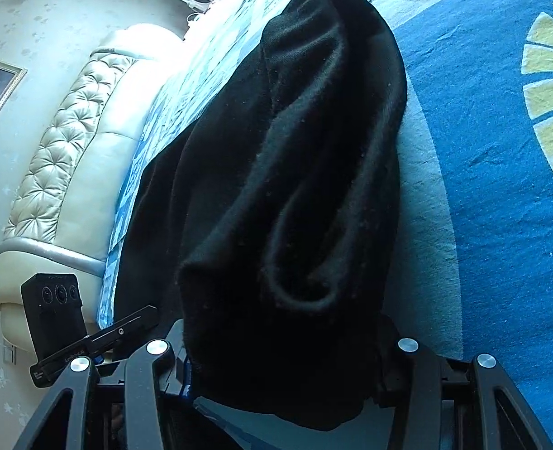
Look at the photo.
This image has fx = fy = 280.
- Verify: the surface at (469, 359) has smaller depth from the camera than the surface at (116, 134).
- yes
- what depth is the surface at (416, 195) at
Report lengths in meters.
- Around 0.103 m.
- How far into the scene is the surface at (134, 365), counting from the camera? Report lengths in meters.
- Roughly 0.067 m.
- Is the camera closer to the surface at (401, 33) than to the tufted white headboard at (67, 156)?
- yes
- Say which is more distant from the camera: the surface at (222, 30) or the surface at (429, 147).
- The surface at (222, 30) sits farther back.
